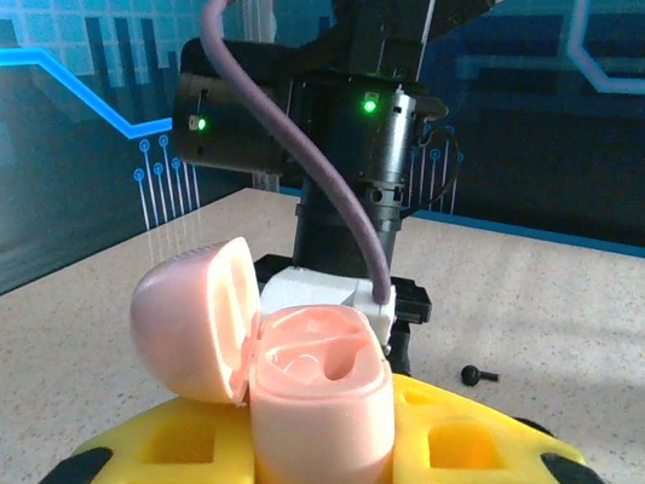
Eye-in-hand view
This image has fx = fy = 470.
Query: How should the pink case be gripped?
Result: Gently by its body, avoiding the hinge
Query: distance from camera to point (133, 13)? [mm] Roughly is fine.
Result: About 617 millimeters
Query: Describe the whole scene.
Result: Yellow gripper fingers hold an open pink case above a pale speckled surface. Behind it is a black robot arm with green lights and a purple cable or tube, and a small black object with a round end lies to the right. The dark background panels have blue circuit-style graphics.
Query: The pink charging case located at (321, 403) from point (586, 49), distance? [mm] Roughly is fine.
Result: About 704 millimeters
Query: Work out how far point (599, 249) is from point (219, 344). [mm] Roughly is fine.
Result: About 719 millimeters
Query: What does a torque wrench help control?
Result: How tightly a fastener is turned
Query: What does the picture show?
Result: A yellow gripper holds an open pink case in front of a black robot arm on a speckled surface.
